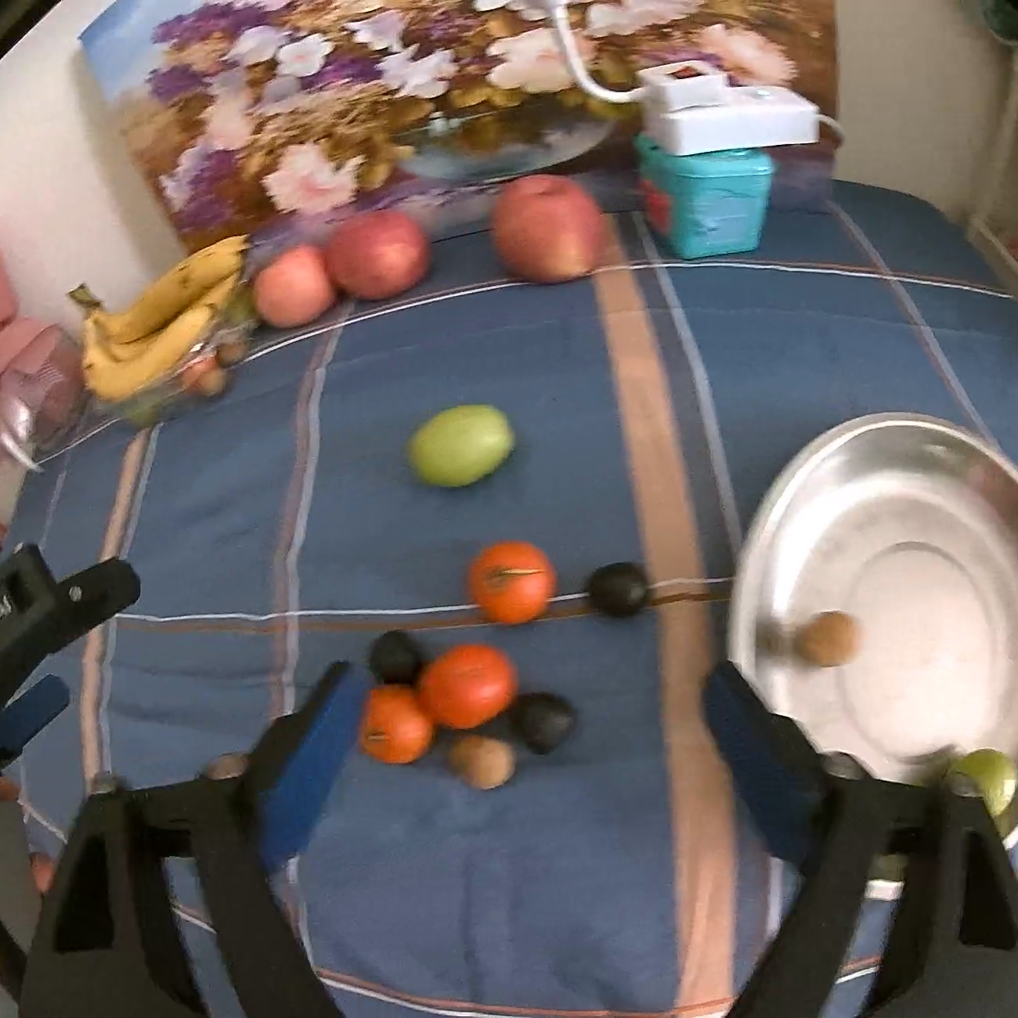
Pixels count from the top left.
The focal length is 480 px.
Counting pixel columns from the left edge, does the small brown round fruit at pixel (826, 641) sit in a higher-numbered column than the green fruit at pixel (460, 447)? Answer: Yes
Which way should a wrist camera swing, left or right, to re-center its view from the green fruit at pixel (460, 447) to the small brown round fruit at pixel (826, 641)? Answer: Right
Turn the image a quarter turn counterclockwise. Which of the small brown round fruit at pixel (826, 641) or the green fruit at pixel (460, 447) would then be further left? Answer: The green fruit
